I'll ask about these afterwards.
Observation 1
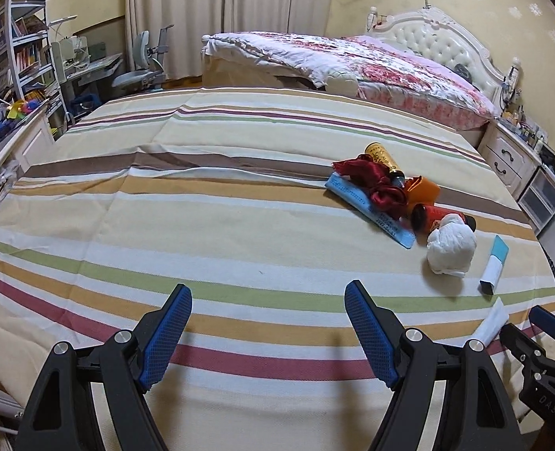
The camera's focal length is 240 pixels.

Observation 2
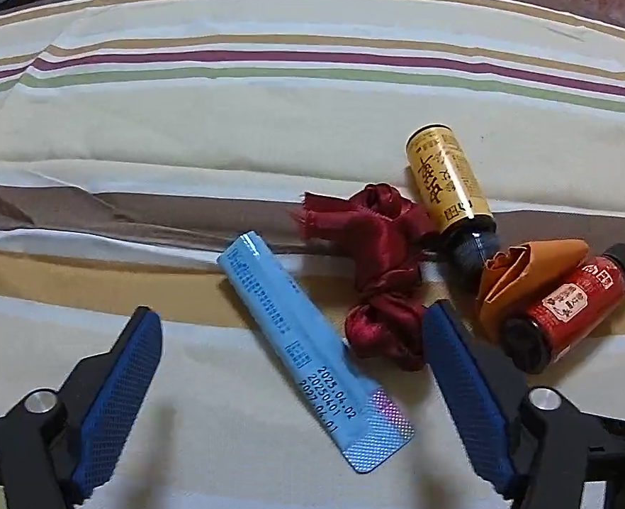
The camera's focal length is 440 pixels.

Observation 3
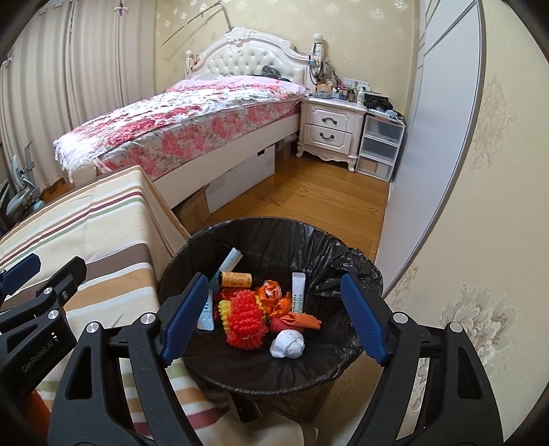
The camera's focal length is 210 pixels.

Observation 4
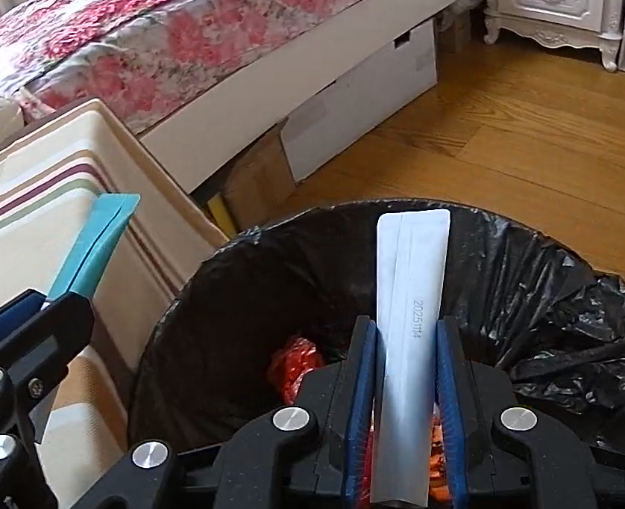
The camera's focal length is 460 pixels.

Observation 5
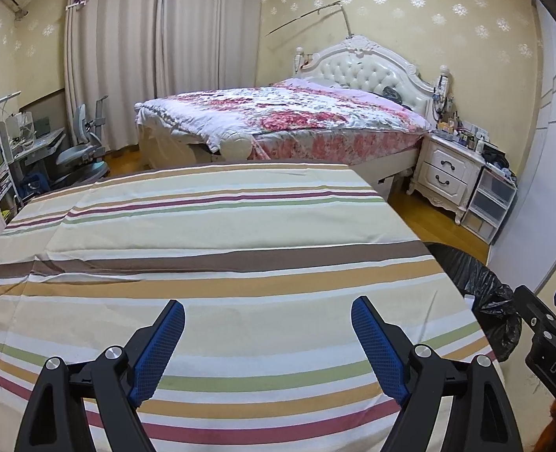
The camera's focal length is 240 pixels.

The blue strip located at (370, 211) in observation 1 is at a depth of 18.4 centimeters.
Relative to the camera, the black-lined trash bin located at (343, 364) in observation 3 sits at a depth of 16.8 centimeters.
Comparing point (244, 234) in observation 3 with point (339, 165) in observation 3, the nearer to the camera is point (244, 234) in observation 3.
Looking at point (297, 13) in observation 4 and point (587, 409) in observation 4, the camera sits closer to point (587, 409) in observation 4.
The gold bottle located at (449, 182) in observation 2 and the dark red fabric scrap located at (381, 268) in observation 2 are 4.9 centimeters apart.
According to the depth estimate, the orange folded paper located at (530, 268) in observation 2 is 12.4 centimeters from the camera.
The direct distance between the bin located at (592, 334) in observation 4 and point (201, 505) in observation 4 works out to 20.5 centimeters.
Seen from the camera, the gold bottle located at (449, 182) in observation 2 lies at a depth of 16.2 centimeters.
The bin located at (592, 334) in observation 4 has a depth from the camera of 19.9 centimeters.
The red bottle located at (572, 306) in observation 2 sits 12.9 centimeters from the camera.
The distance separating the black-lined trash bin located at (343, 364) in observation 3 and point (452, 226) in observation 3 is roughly 24.9 centimeters.
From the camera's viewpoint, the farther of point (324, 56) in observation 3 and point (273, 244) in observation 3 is point (324, 56) in observation 3.
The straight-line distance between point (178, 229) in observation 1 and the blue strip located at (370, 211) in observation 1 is 14.9 centimeters.
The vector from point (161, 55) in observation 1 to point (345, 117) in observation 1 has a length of 220.1 centimeters.
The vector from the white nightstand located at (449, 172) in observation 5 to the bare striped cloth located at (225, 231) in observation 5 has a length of 185.2 centimeters.
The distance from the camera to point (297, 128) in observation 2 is 20.7 centimeters.
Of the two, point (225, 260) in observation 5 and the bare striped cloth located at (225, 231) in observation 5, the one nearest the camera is point (225, 260) in observation 5.
